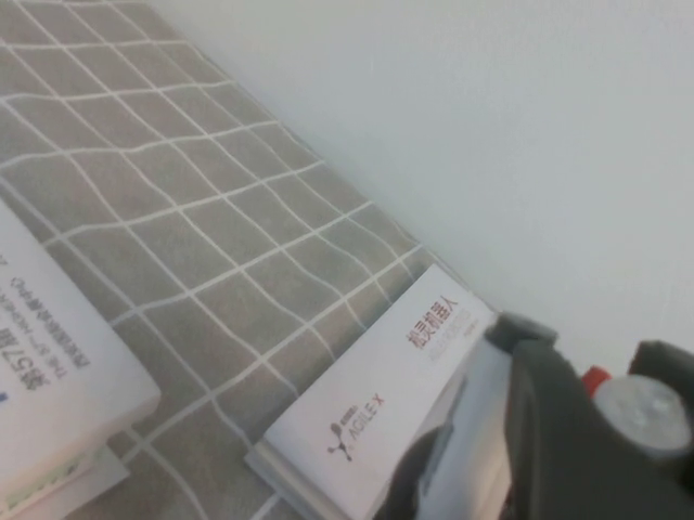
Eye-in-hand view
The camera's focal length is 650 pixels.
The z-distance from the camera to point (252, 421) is 11.0 inches.
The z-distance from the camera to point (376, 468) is 11.2 inches.
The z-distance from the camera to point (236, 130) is 17.7 inches.
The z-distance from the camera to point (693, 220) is 15.6 inches.
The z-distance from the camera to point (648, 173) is 15.6 inches.
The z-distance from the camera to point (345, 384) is 12.4 inches.
